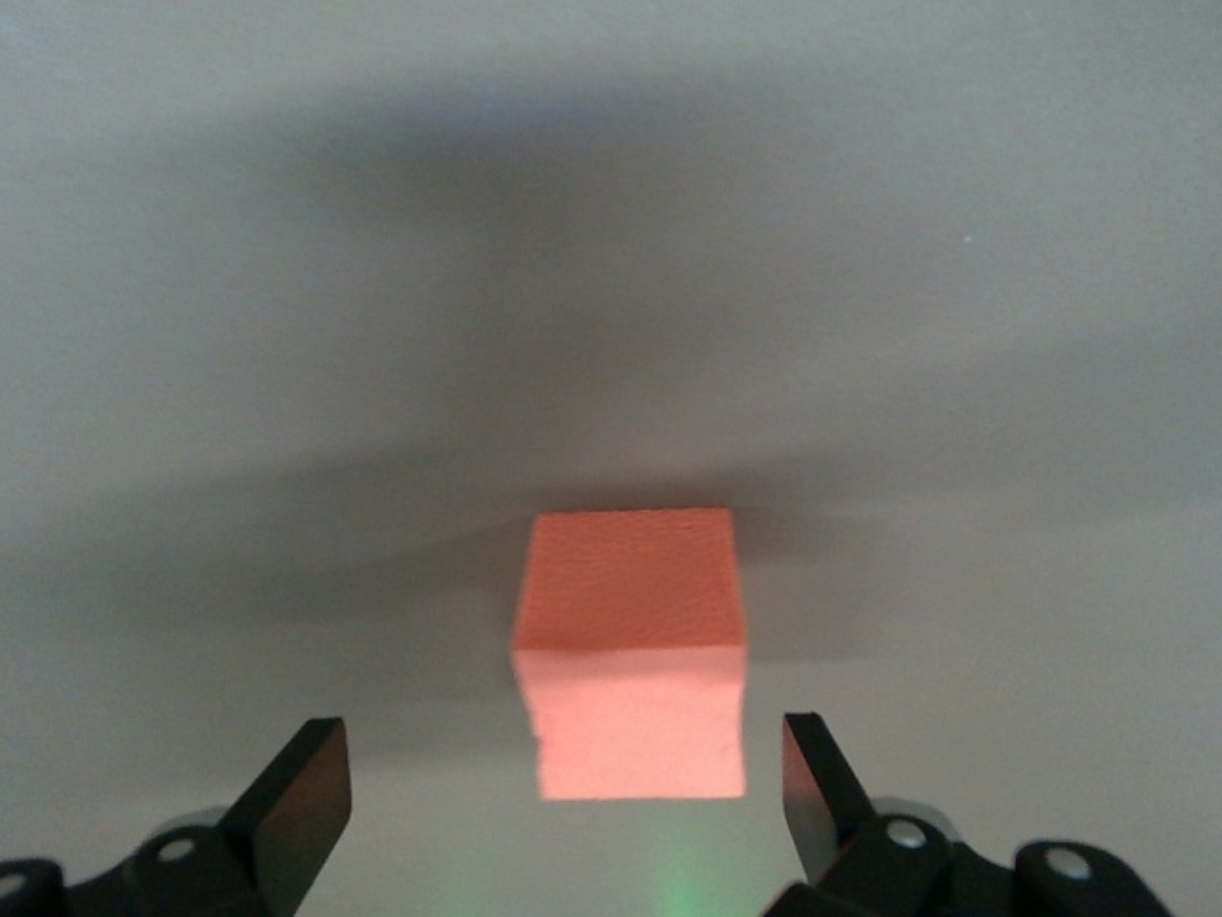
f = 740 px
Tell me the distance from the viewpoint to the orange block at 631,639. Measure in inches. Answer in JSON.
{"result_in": 7.7}
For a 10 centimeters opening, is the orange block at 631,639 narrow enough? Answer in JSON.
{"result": true}
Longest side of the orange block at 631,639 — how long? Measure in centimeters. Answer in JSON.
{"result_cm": 8.6}
